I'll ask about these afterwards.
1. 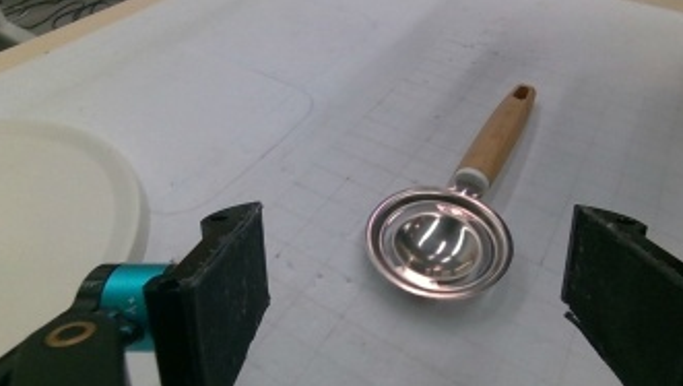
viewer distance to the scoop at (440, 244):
0.222 metres
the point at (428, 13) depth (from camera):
0.426 metres
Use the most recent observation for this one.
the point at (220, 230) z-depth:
0.091 metres
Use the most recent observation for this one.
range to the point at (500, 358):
0.188 metres
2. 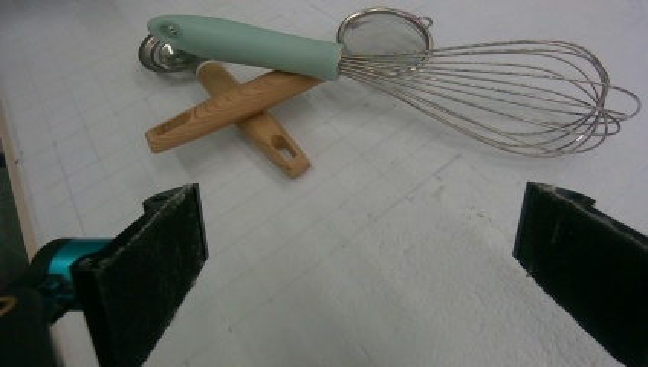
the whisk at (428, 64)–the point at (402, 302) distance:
0.178 metres
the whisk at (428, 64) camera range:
0.252 metres
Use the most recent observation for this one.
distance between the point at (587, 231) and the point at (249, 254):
0.151 metres
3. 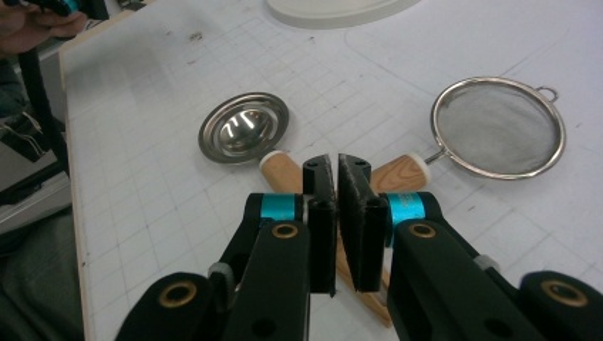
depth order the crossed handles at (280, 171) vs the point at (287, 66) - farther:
the point at (287, 66)
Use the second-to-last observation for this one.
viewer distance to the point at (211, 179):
0.213 metres
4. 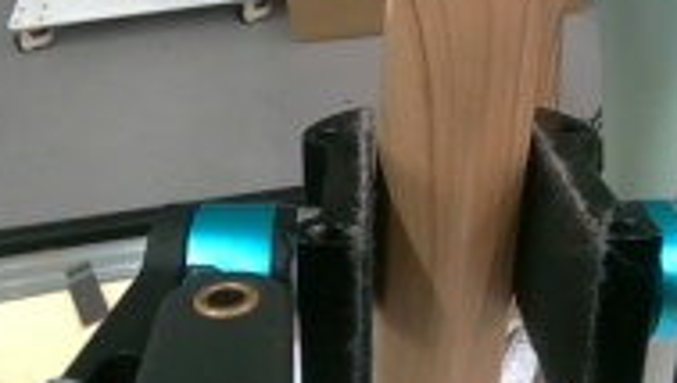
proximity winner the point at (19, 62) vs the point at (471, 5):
the point at (471, 5)
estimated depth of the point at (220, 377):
0.061 metres
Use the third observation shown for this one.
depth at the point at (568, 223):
0.154 metres
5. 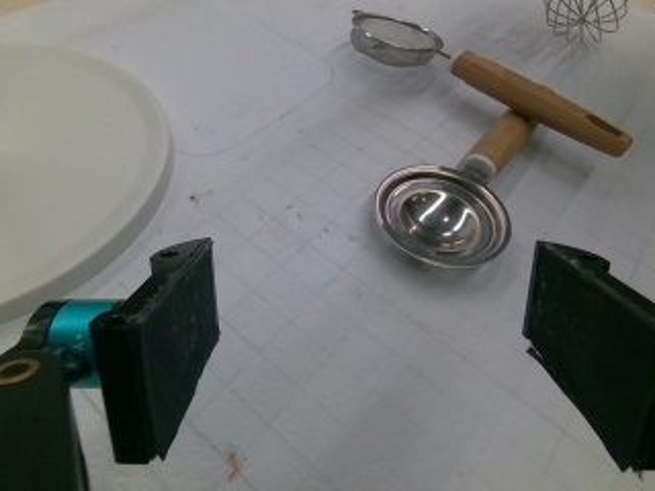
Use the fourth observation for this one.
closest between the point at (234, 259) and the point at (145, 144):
the point at (234, 259)
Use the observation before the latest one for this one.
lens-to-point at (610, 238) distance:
0.075 metres
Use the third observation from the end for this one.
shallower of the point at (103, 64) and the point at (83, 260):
the point at (83, 260)
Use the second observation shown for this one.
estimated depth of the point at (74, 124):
0.256 metres
